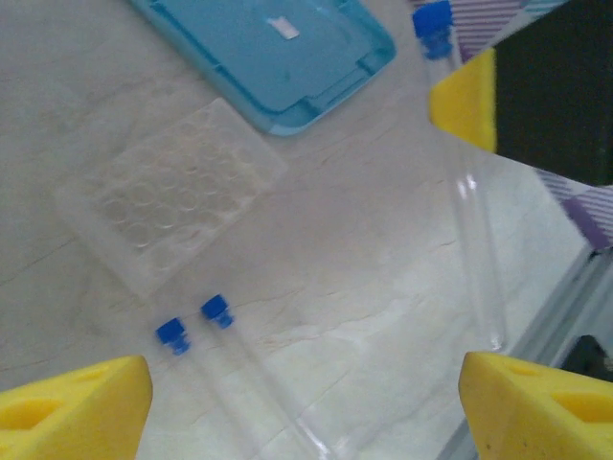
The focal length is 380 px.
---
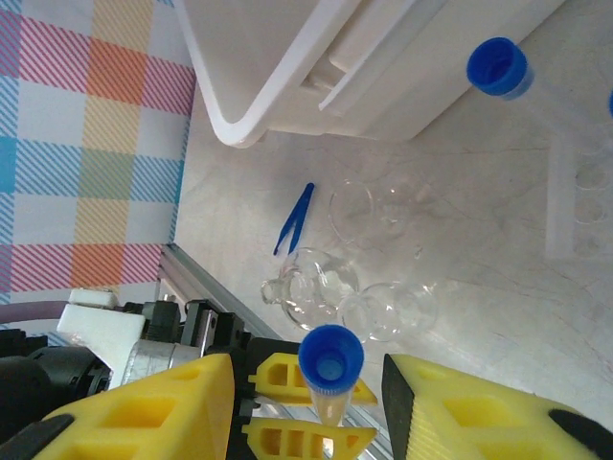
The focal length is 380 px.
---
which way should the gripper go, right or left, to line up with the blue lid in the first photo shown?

left

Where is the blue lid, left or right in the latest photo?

right

